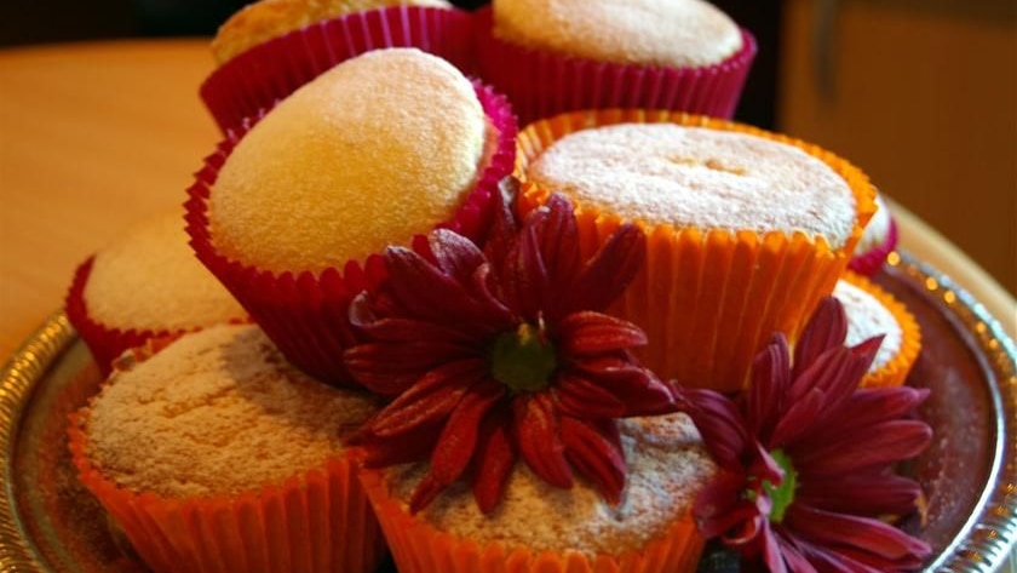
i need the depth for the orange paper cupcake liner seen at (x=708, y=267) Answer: Maybe 0.378m.
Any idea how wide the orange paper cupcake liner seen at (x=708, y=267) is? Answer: Probably around 0.067m.
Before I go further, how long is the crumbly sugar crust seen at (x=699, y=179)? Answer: 0.065m, roughly.
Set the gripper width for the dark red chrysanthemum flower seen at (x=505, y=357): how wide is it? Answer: It's about 0.054m across.
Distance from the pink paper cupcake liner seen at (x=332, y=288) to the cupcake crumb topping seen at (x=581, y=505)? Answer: About 0.064m apart.
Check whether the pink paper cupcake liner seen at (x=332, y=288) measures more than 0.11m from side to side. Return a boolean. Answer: False
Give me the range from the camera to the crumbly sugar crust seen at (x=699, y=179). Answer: I'd say 0.393m.
